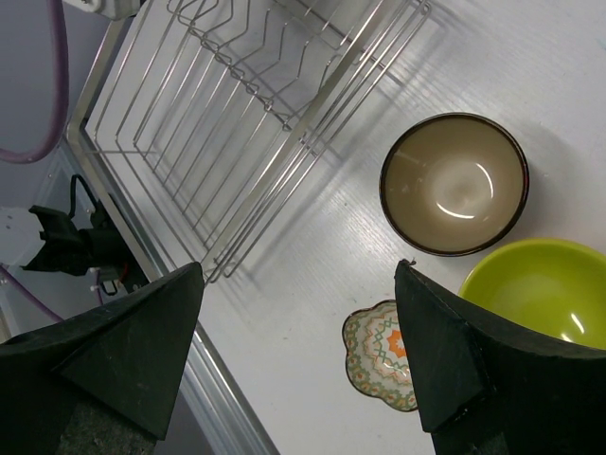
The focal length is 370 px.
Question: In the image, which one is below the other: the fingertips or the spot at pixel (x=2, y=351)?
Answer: The spot at pixel (x=2, y=351)

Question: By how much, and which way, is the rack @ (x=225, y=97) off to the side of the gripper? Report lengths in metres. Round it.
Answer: Left 0.11 m

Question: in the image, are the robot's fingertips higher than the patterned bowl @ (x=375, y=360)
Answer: Yes

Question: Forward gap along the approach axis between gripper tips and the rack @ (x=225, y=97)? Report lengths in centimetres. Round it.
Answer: 37 cm

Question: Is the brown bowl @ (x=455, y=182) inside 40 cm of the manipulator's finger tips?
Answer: Yes

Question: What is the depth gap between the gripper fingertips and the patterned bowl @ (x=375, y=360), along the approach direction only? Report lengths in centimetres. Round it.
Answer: 6 cm

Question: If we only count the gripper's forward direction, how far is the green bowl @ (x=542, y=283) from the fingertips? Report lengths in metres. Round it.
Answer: 0.06 m

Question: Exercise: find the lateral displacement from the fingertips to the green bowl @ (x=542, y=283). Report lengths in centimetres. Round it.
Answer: Right 17 cm

